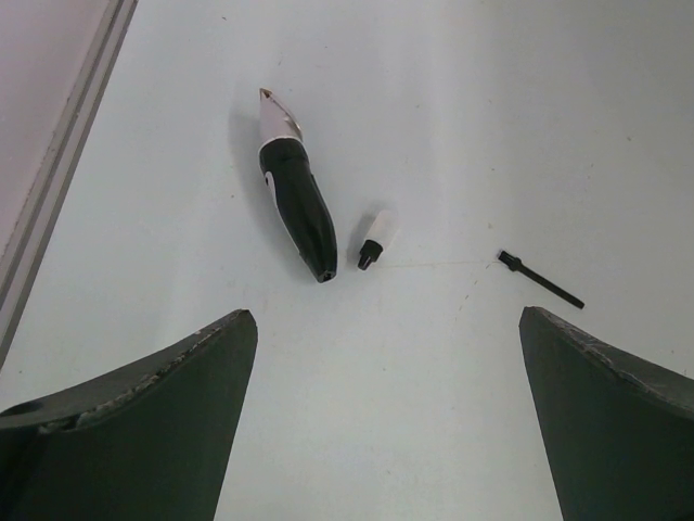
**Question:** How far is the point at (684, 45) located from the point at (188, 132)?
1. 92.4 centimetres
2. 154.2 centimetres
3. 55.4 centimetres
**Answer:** 3.

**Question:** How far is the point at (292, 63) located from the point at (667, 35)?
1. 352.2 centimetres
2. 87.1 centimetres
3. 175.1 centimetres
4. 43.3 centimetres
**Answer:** 4.

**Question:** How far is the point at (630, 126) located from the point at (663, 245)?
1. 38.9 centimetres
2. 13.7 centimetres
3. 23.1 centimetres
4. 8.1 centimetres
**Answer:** 2.

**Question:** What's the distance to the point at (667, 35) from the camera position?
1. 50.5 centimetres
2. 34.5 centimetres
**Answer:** 1.

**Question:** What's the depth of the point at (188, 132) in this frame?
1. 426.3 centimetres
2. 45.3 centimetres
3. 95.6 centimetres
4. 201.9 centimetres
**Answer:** 2.

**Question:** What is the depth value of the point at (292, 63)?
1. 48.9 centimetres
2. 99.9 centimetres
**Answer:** 1.

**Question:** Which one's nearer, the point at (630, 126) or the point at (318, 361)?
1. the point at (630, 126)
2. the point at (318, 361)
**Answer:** 2.

